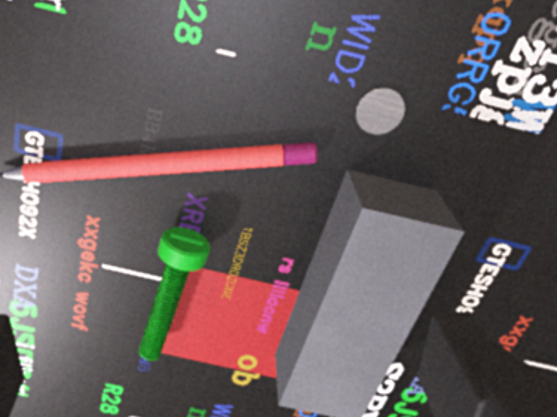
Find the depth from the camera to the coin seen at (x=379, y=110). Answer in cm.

Roughly 23.7 centimetres from the viewpoint.

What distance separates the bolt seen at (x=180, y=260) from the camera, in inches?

9.5 inches from the camera.

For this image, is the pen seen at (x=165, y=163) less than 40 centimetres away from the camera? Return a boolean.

True

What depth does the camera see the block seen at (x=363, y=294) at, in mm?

Estimated at 238 millimetres.

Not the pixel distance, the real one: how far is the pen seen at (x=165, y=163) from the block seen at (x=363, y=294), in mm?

approx 99 millimetres

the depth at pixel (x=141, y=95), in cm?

Looks like 22.9 centimetres.

